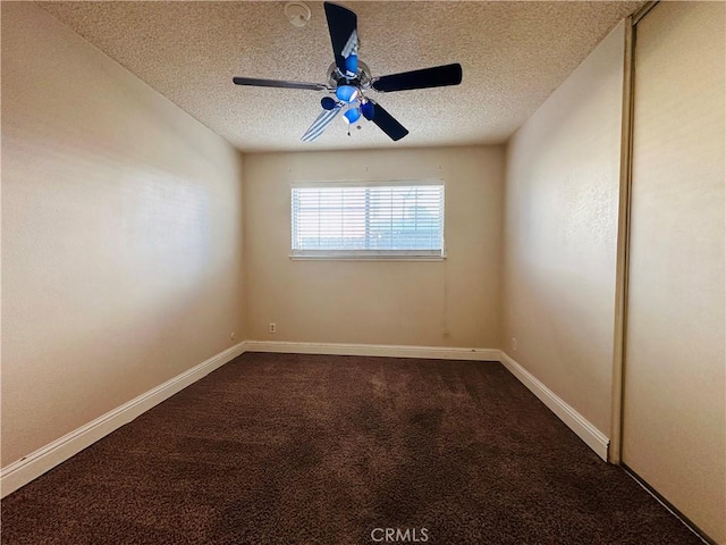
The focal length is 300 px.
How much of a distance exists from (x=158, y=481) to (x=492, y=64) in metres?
3.17

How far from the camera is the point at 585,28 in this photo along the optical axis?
1698mm

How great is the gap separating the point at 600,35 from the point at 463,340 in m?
2.86

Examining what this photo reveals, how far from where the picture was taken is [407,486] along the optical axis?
1.54 m

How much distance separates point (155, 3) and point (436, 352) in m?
3.67

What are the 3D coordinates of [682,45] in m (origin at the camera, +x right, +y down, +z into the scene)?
(1.43, -1.02, 1.35)

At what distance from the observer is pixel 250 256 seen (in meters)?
3.86

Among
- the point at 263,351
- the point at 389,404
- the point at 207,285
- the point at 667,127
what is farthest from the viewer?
the point at 263,351

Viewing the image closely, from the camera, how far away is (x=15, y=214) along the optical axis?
59.1 inches

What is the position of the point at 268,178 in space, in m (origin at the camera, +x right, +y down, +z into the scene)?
(-1.19, -1.18, 3.78)

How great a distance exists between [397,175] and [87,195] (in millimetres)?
2840

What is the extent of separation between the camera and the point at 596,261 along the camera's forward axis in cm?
186

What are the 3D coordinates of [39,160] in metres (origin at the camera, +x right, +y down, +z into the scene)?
(-1.73, -0.60, 1.60)

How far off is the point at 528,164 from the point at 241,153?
3.26 m

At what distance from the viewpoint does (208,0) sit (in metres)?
1.52

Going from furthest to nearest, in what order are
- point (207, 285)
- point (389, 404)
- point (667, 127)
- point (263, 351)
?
point (263, 351), point (207, 285), point (389, 404), point (667, 127)

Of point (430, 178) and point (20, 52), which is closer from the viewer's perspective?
point (20, 52)

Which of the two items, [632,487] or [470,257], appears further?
[470,257]

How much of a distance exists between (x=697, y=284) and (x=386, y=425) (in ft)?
6.03

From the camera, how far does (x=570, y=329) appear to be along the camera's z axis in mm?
2146

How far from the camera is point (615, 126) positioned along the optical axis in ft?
5.60

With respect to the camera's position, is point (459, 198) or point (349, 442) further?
point (459, 198)

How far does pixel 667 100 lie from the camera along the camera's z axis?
4.66ft
